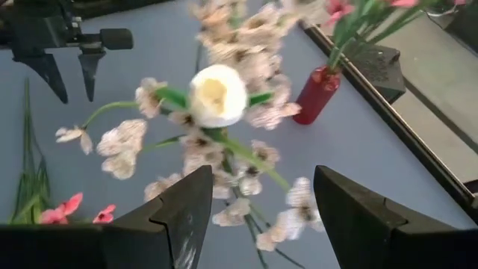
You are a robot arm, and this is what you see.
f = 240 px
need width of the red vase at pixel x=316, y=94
Around 4.8 cm, I'd say.
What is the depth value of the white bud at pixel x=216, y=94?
Depth: 12.5 cm.
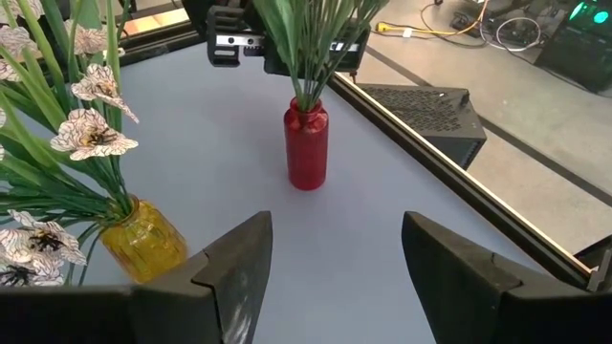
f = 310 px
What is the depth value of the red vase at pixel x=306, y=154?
Depth: 36.7 cm.
